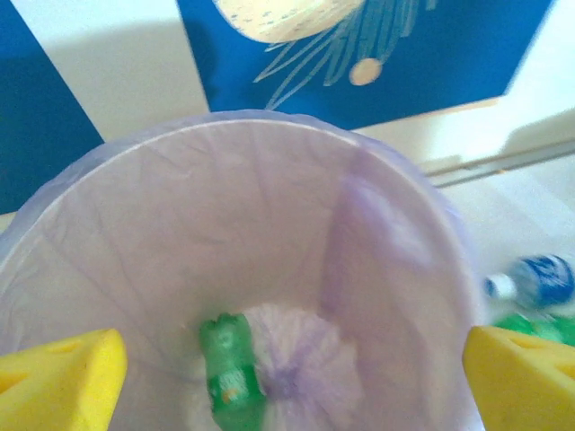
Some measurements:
### If the gripper moves 400 mm in the direction it points, is it still short of the bin at (180,198), or not?
nope

### How big is the sideways gap from the hand to the bin at (180,198), and which way?
left by 94 mm

